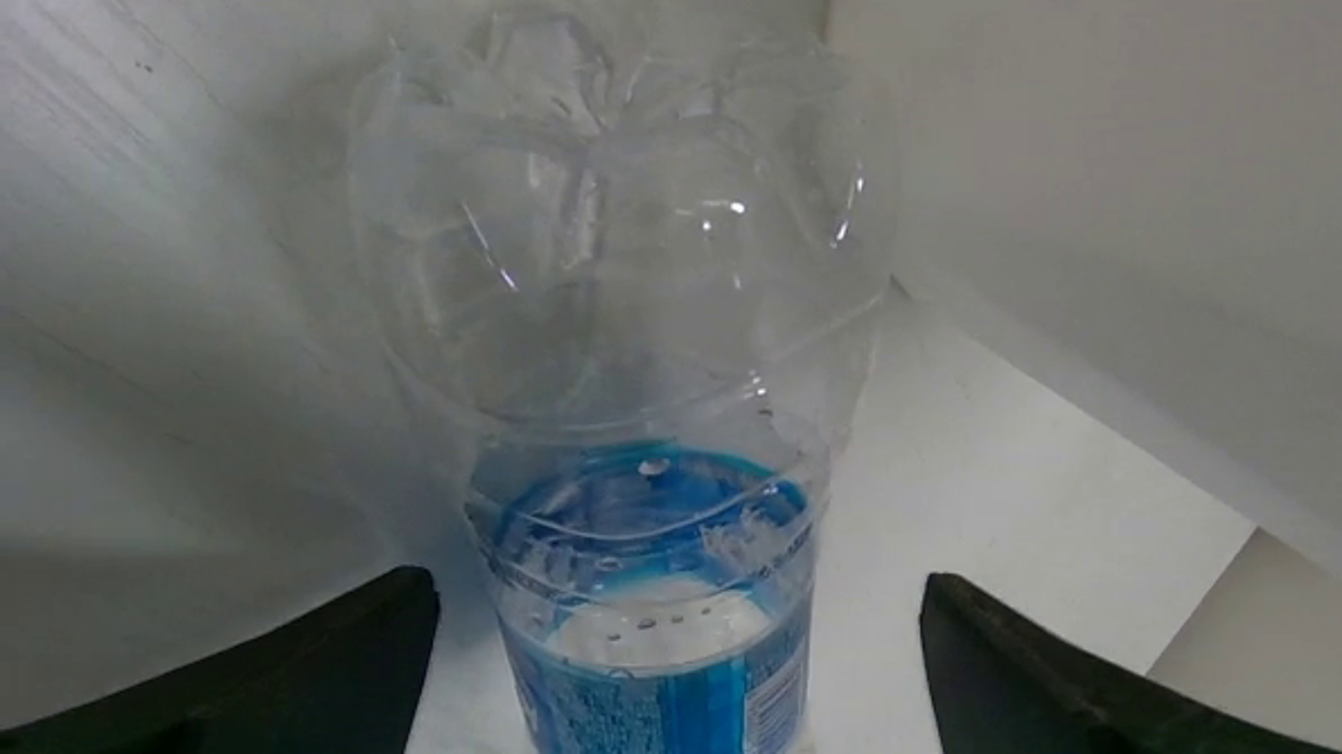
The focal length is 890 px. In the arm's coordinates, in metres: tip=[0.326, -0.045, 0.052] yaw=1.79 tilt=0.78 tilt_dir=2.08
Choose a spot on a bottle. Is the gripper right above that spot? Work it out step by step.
Bottle: pixel (655, 639)
Going straight down, the gripper lands at: (672, 589)
Gap right in the image ~ -0.011 m
Gap up in the image ~ 0.004 m
Image right, in the arm's axes = (cos(yaw), sin(yaw)) = (cos(1.79), sin(1.79)) = (-0.217, 0.976)
Image up, in the arm's axes = (-sin(yaw), cos(yaw)) = (-0.976, -0.217)
Move = gap right * image right + gap up * image up = -0.011 * (-0.217, 0.976) + 0.004 * (-0.976, -0.217) = (-0.002, -0.012) m
Target = tip + move = (0.326, -0.045) + (-0.002, -0.012) = (0.324, -0.057) m
Distance to move = sqrt((-0.002)**2 + (-0.012)**2) = 0.012 m
Lined up (within 0.02 m)? 0.012 < 0.02, so yes
